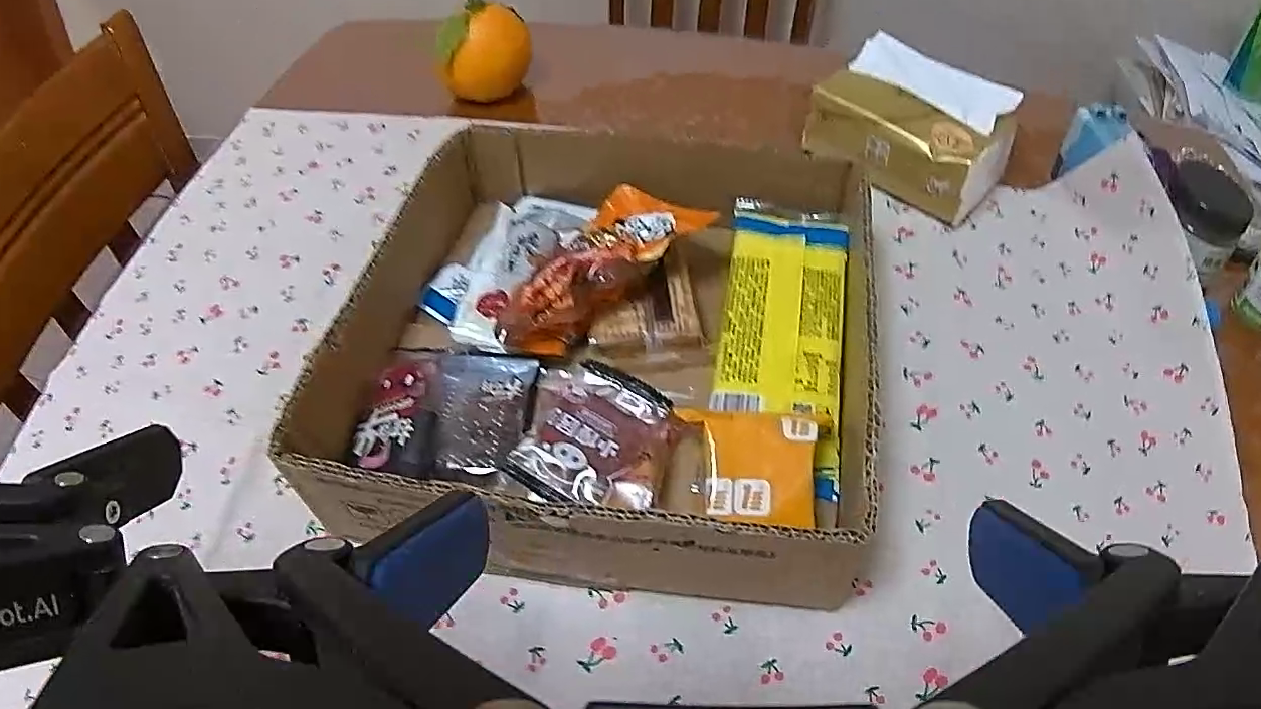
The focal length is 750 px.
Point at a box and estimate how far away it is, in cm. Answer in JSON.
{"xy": [927, 158], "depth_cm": 48.5}
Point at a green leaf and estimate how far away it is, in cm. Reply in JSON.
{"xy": [453, 31], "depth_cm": 52.6}
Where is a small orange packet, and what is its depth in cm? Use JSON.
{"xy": [608, 258], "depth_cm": 38.8}
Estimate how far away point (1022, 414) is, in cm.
41.0
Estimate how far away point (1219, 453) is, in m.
0.39
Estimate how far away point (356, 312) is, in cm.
33.4
